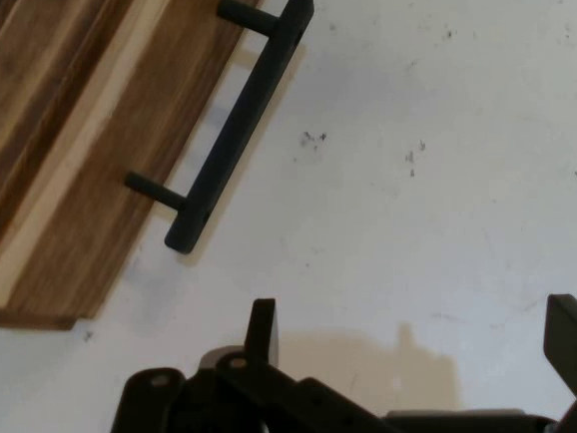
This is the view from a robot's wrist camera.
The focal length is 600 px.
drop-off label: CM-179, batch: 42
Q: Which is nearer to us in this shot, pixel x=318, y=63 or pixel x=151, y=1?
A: pixel x=151, y=1
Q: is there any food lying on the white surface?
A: no, there's no food on it.
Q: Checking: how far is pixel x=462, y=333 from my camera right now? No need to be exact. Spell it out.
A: three hundred eighty-eight millimetres
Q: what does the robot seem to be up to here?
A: it looks like the gripper may be moving in to grab the black bar handle on the wooden piece, though it hasn't touched it yet.
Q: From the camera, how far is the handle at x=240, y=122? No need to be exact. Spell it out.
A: three hundred sixty-eight millimetres
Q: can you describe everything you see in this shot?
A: a striped brown wooden piece with a black bar attached to its side sits at the upper left on a scuffed white surface. parts of a black gripper poke in along the bottom and right edge, with a soft shadow nearby. the rest of the surface is mostly empty apart from some dark marks.
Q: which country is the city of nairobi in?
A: kenya
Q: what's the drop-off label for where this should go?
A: CM-179
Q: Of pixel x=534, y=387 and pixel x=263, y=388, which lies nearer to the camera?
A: pixel x=263, y=388
